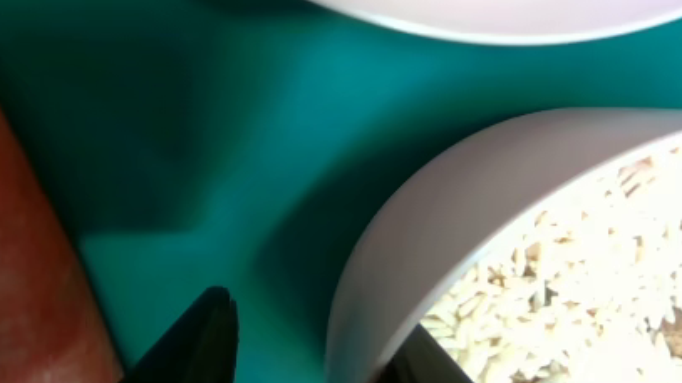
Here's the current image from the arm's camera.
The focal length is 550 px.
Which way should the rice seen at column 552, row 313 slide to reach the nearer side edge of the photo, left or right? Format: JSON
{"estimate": "right"}
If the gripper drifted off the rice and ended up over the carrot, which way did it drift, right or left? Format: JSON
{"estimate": "left"}
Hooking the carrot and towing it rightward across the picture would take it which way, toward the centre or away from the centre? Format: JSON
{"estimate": "toward the centre"}
